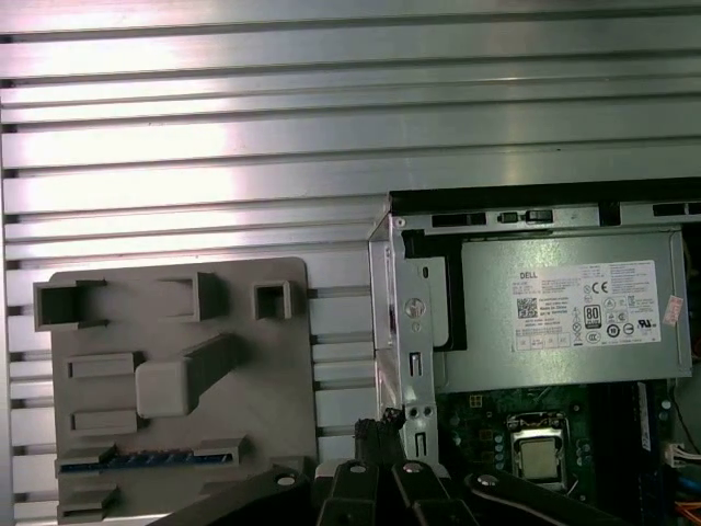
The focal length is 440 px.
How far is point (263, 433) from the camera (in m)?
0.365
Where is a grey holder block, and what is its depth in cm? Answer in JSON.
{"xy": [171, 386], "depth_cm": 22.8}
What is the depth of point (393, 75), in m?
0.383
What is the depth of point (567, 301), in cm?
22.1
